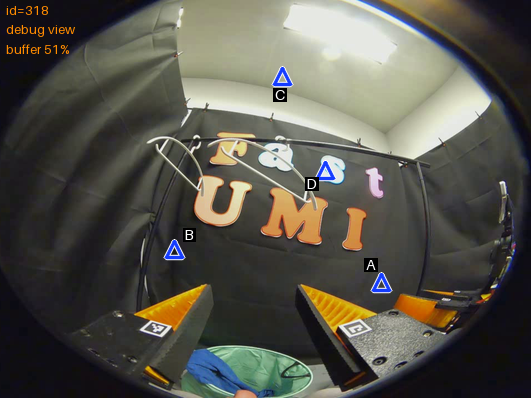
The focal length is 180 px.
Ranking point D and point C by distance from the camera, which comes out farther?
point C
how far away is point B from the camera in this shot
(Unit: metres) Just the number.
0.890
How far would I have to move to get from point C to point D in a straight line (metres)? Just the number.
1.573
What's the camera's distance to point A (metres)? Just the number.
0.769
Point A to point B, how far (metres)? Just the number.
1.252
